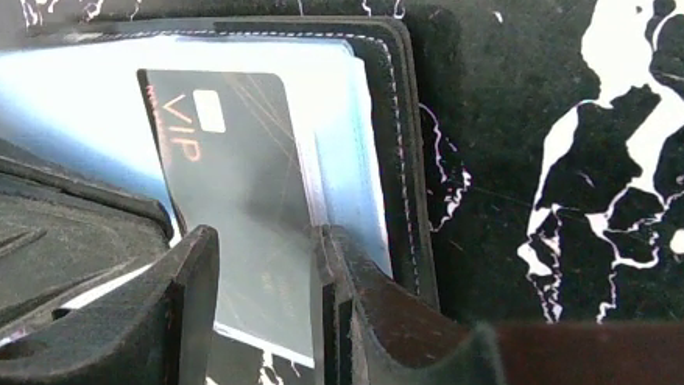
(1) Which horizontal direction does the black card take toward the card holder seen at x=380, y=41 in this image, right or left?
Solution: right
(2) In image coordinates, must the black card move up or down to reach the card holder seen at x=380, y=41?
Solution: up
